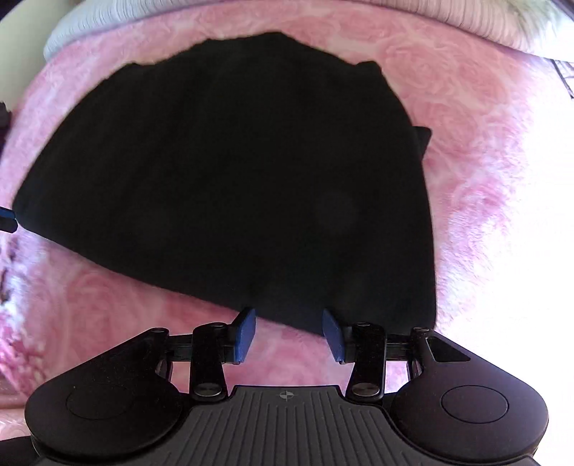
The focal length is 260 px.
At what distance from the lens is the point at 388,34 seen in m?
0.27

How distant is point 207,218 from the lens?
0.20 m

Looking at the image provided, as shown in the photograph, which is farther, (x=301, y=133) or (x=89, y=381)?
(x=301, y=133)

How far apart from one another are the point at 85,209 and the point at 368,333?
10.62 inches

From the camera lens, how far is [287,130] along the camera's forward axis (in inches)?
8.60

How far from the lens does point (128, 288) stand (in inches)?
7.84

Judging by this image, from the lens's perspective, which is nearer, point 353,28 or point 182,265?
point 182,265

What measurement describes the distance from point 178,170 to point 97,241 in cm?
10.3

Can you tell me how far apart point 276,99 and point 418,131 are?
0.14 m

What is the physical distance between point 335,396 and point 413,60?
1.238 ft

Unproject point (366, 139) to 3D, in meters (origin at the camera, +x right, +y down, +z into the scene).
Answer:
(0.077, -0.095, 0.212)

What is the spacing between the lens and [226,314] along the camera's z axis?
0.610 feet

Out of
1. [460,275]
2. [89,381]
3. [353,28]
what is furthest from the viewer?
[353,28]

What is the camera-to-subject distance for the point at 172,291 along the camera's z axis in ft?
0.64

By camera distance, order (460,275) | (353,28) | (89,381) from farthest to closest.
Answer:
(353,28)
(460,275)
(89,381)

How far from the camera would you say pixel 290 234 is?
8.39 inches

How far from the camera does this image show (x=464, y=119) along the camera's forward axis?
22.2 cm

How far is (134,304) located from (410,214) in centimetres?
23.5

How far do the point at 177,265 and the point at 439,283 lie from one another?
0.677ft

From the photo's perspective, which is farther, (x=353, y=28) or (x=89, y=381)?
(x=353, y=28)

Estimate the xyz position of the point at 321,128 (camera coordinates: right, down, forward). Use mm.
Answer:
(38, -105, 218)

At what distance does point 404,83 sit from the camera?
0.24 m

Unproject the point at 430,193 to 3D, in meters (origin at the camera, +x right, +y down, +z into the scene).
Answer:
(0.134, -0.048, 0.204)
